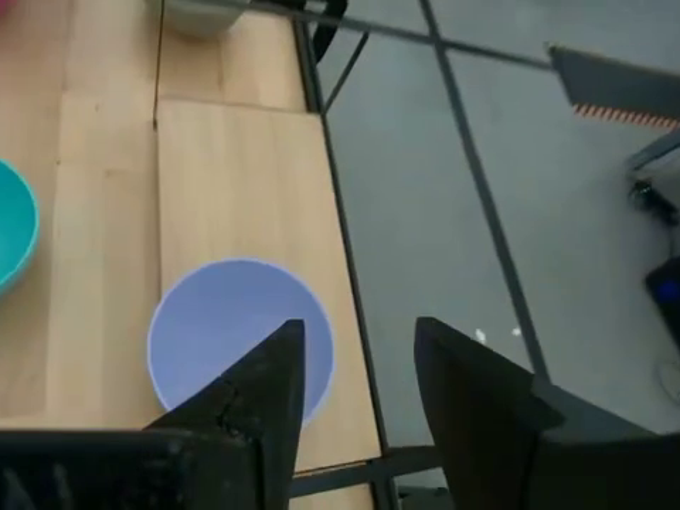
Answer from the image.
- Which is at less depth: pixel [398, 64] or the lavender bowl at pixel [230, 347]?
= lavender bowl at pixel [230, 347]
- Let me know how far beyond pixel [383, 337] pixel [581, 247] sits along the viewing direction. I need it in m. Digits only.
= 0.55
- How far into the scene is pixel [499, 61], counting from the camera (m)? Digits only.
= 2.35
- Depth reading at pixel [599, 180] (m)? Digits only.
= 2.27
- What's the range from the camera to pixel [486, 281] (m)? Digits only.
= 1.74
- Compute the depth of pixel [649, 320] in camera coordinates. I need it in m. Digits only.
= 2.00
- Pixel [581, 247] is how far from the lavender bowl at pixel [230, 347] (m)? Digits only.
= 1.98
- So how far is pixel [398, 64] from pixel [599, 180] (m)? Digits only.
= 1.12
